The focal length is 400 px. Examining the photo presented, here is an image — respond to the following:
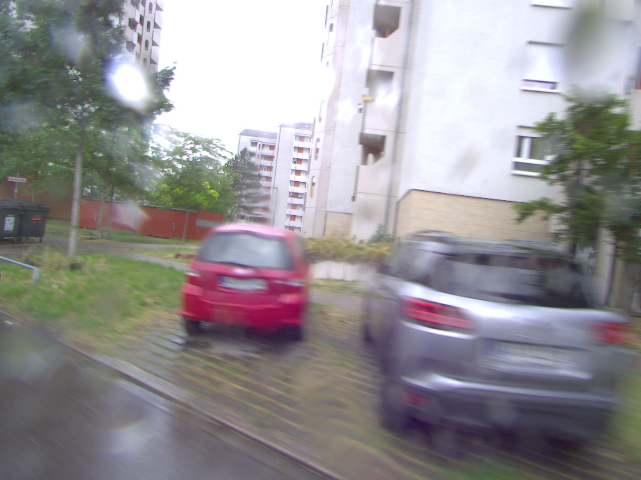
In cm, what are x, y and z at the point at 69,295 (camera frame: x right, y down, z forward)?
(-396, 84, 644)

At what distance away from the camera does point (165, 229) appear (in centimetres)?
3083

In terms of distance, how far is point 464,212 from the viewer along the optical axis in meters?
12.7

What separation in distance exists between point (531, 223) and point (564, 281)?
10872mm

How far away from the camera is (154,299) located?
7008mm

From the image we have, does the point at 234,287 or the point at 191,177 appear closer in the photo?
the point at 234,287

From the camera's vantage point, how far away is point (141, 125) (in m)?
8.49

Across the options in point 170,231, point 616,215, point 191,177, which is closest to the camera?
point 616,215

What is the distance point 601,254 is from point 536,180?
114 inches

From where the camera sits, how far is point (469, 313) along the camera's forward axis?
8.86 feet

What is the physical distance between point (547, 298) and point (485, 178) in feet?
35.8

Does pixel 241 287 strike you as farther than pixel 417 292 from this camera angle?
Yes

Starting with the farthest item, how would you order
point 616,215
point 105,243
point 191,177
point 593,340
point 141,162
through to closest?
point 191,177 → point 141,162 → point 105,243 → point 616,215 → point 593,340

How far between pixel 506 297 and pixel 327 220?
24099mm

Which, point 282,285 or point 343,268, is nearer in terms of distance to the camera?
point 282,285

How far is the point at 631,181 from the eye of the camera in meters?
8.90

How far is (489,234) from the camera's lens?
12.6 m

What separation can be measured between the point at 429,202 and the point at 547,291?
10.4 metres

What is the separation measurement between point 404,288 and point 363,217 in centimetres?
1352

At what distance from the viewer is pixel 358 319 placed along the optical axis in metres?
7.19

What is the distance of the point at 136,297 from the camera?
22.0 ft

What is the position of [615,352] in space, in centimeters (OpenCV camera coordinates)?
(208, 76, 267)

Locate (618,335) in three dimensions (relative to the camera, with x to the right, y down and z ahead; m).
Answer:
(2.14, 0.66, 2.72)
